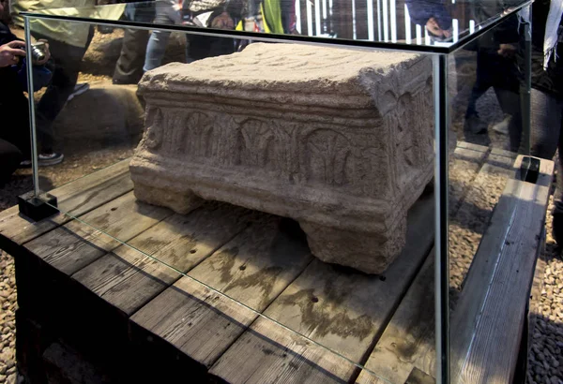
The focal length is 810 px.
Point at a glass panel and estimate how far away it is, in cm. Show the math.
Pixel: (279, 185)
Opposite edges: (31, 22), (433, 317)
Apparent span = √((433 − 31)² + (317 − 22)²) = 499 px
True span ≈ 101.7 cm
Depth = focal length × true span ÷ apparent span = 810 × 101.7 ÷ 499 = 165.1 cm
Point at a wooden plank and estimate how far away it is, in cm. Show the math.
Pixel: (231, 277)
Opposite edges: (150, 354), (300, 232)
Apparent span = √((300 − 150)² + (354 − 232)²) = 193 px
True span ≈ 39.2 cm
Depth = focal length × true span ÷ apparent span = 810 × 39.2 ÷ 193 = 164.5 cm
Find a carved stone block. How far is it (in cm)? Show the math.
Pixel: (294, 142)
Opposite edges: (147, 123), (432, 159)
Apparent span = √((432 − 147)² + (159 − 123)²) = 287 px
True span ≈ 58.1 cm
Depth = focal length × true span ÷ apparent span = 810 × 58.1 ÷ 287 = 164.0 cm
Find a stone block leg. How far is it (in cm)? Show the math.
Pixel: (356, 245)
Opposite edges: (308, 242), (402, 248)
Apparent span = √((402 − 308)² + (248 − 242)²) = 94 px
True span ≈ 19.0 cm
Depth = focal length × true span ÷ apparent span = 810 × 19.0 ÷ 94 = 163.7 cm
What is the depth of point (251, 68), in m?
1.704
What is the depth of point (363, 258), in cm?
164.0
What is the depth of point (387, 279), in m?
1.612
